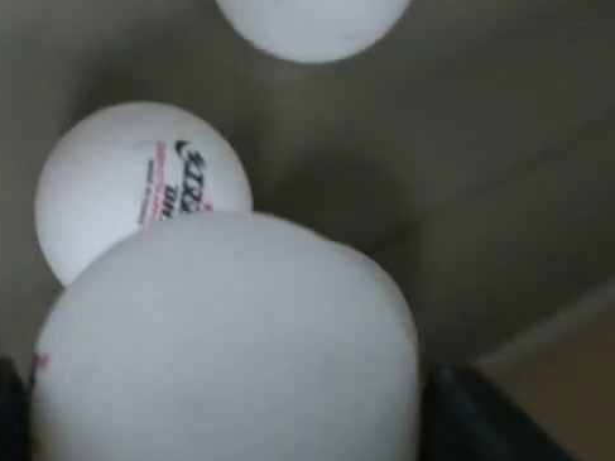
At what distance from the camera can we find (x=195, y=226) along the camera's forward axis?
107 mm

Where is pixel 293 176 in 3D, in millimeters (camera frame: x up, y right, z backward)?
(11, -3, -235)

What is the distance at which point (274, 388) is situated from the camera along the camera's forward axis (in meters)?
0.097

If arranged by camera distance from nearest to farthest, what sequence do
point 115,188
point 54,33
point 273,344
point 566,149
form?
point 273,344 → point 115,188 → point 54,33 → point 566,149

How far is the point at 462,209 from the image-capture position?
0.795 ft

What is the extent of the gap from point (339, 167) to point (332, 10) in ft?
0.134

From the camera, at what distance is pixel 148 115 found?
0.202m

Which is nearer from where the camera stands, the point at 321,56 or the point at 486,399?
the point at 486,399

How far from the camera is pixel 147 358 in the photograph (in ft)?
0.320

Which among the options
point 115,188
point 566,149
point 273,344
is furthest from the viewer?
point 566,149

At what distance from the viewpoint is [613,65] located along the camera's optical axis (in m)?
0.248

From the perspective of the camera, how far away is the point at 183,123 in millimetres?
201

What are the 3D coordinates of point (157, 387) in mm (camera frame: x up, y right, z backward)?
(-13, -13, -96)

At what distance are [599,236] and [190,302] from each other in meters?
0.164

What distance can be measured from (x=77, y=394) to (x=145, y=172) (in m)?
0.100

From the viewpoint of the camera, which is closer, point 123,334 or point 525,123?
point 123,334

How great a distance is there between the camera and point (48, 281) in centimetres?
22.7

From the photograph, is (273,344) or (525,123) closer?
(273,344)

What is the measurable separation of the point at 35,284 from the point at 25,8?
5.6 cm

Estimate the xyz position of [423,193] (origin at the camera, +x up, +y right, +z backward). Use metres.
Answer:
(0.008, 0.024, -0.241)

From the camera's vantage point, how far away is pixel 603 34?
24.8 centimetres

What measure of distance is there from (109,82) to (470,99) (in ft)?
0.248

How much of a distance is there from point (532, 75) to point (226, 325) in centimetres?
16.1
